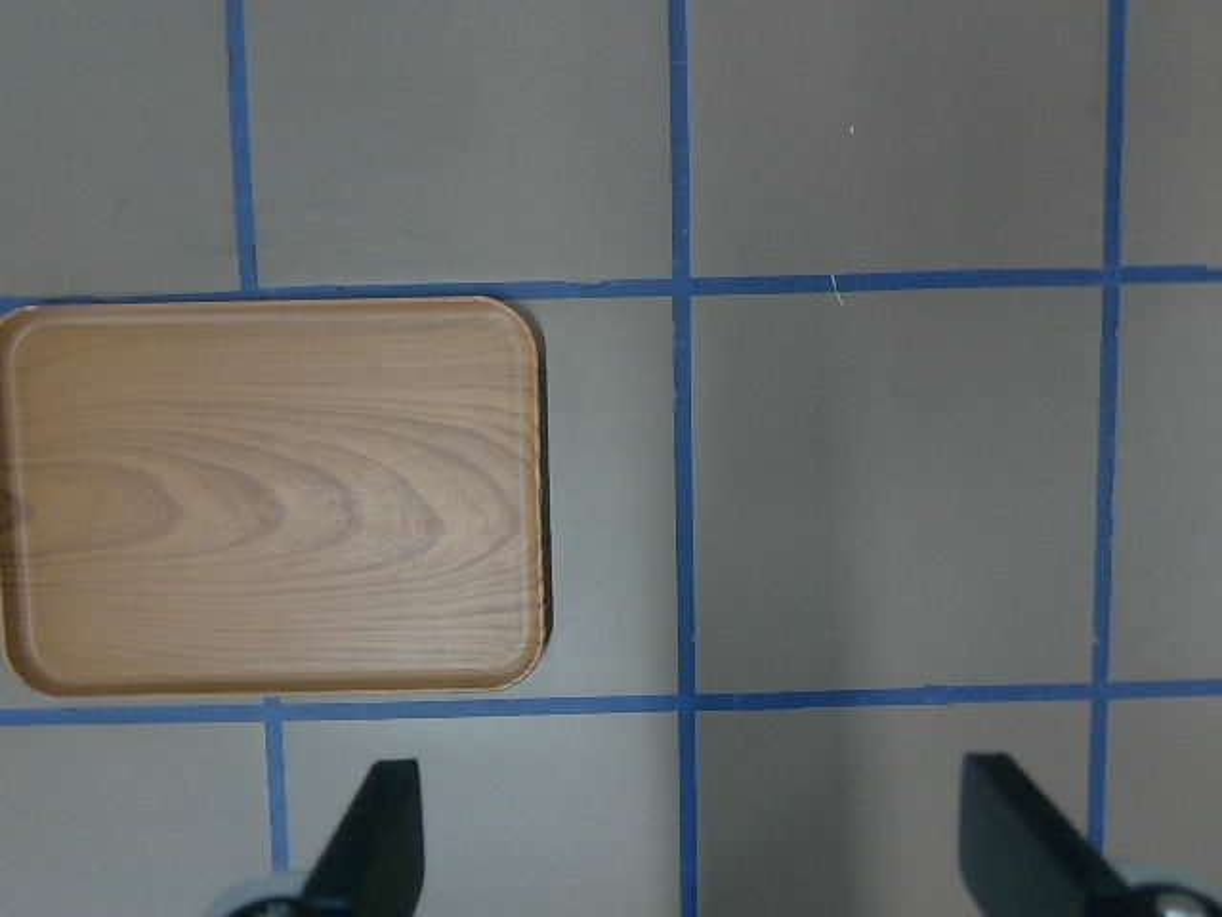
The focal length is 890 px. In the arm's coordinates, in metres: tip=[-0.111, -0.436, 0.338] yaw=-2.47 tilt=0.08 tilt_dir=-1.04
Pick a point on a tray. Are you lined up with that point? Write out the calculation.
Tray: pixel (268, 495)
Spot straight below the gripper: (636, 539)
Gap right in the picture: about -0.210 m
Gap up in the picture: about 0.030 m
Picture right, in the arm's axes = (cos(yaw), sin(yaw)) = (cos(-2.47), sin(-2.47)) = (-0.783, -0.622)
Picture up, in the arm's axes = (-sin(yaw), cos(yaw)) = (0.622, -0.783)
Move = gap right * picture right + gap up * picture up = -0.210 * (-0.783, -0.622) + 0.030 * (0.622, -0.783) = (0.183, 0.107) m
Goal = tip + move = (-0.111, -0.436) + (0.183, 0.107) = (0.072, -0.329) m
Distance to move = sqrt(0.183^2 + 0.107^2) = 0.212 m
Lined up (within 0.02 m)? 0.212 >= 0.02, so no
